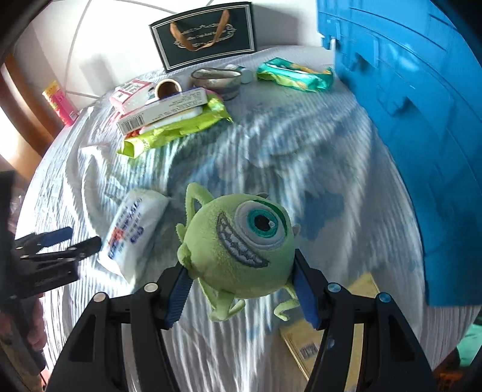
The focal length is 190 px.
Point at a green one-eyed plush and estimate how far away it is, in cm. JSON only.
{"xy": [238, 242], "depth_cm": 8.6}
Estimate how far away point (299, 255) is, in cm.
10.1
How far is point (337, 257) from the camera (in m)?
0.156
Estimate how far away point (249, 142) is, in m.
0.233
